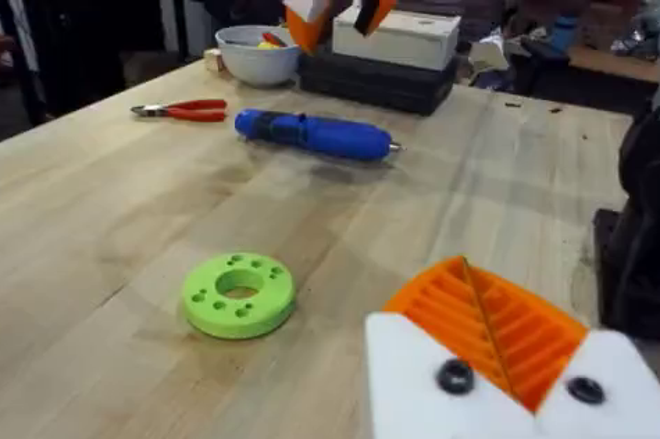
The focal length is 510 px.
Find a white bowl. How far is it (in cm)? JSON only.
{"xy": [260, 67], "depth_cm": 81.2}
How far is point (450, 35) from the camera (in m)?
0.774
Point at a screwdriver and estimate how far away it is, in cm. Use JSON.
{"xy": [338, 138], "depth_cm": 62.4}
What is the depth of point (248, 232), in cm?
50.1
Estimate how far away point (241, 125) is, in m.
0.662
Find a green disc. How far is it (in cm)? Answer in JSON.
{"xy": [239, 293], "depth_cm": 41.8}
